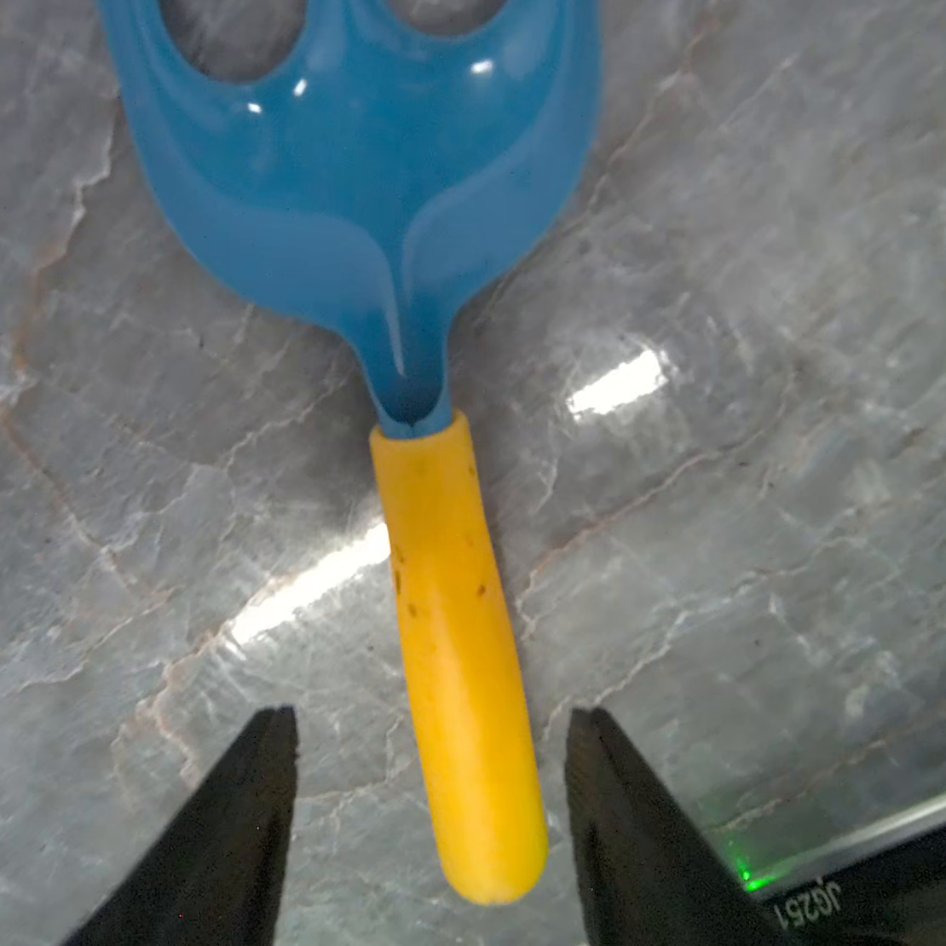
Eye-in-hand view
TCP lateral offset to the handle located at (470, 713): 0.008 m right
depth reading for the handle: 0.108 m
